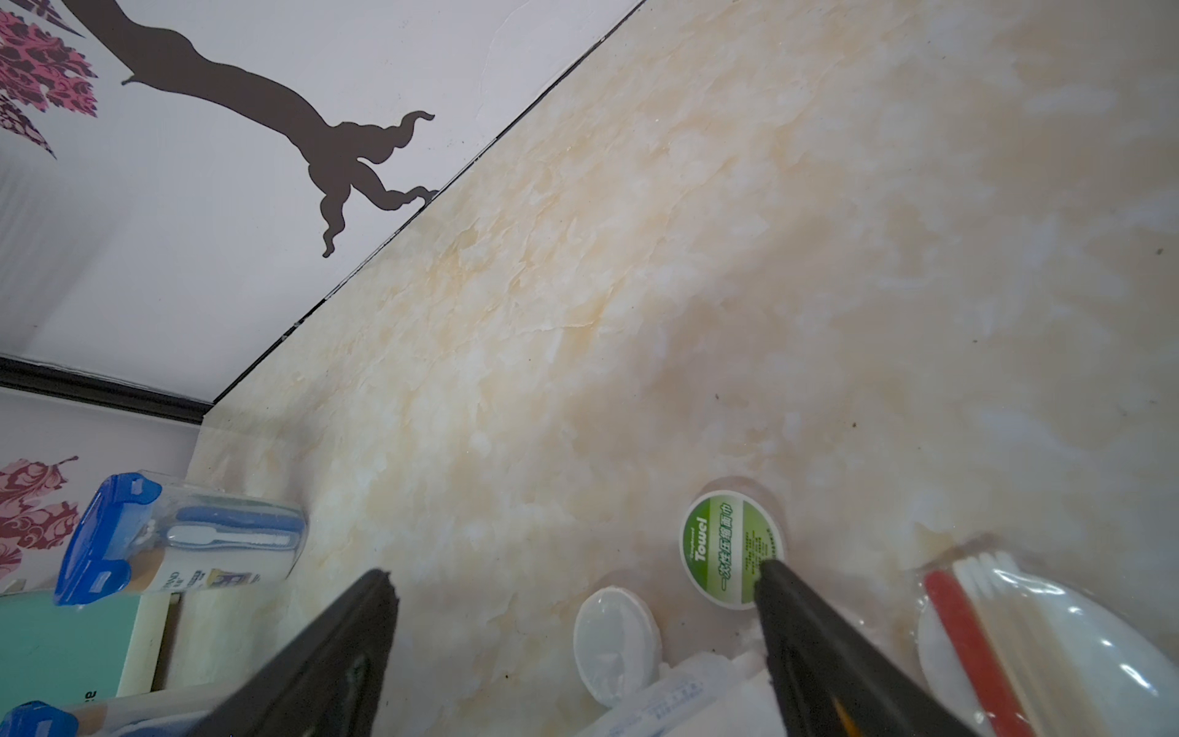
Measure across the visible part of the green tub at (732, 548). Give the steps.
Physical size ≈ 4.9 cm
Edge pixels: (699, 591), (756, 500)
Size in pixels = √((756 - 699)² + (591 - 500)²) = 107 px
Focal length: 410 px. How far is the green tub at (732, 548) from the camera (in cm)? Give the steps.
Depth = focal length · physical size / size in pixels = 410 · 4.9 / 107 = 18.8 cm
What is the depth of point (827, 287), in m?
0.216
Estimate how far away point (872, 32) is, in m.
0.253
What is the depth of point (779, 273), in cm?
23.3
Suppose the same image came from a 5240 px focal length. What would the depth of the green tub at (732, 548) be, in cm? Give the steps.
Depth = focal length · physical size / size in pixels = 5240 · 4.9 / 107 = 240.0 cm
